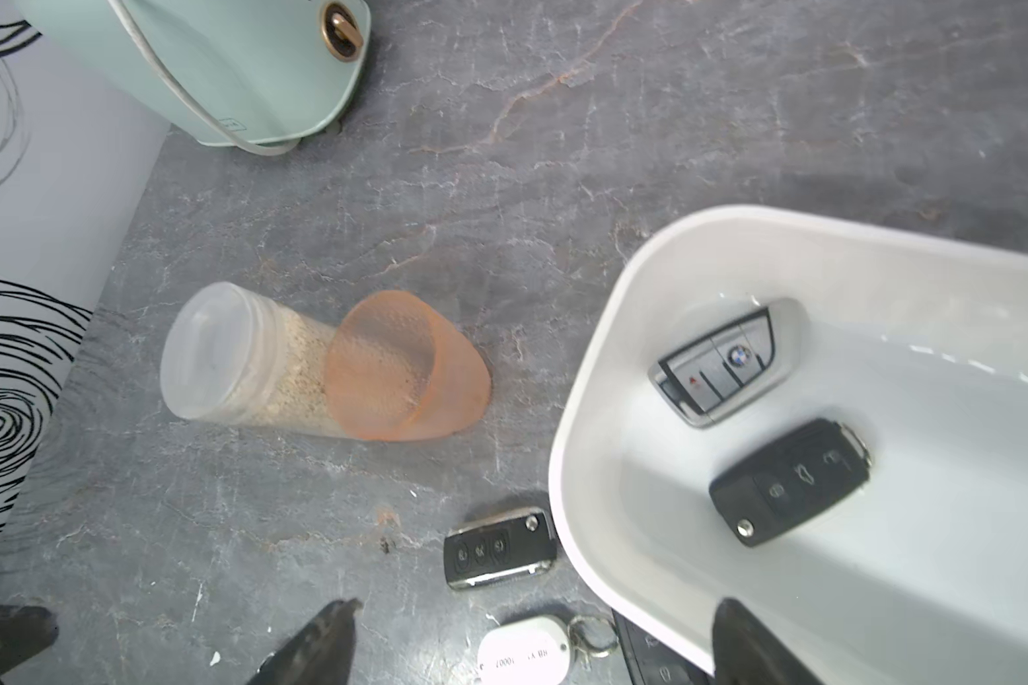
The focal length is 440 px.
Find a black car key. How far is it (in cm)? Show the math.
Location: (801, 472)
Opposite edges: (725, 519), (858, 439)
Apparent size = √((858 - 725)² + (519 - 439)²) = 155 px
True size ≈ 6.6 cm
Depth = focal length · true size / apparent size = 440 · 6.6 / 155 = 18.7 cm
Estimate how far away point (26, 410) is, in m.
0.525
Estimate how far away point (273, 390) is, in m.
0.219
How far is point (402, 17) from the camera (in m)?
0.415
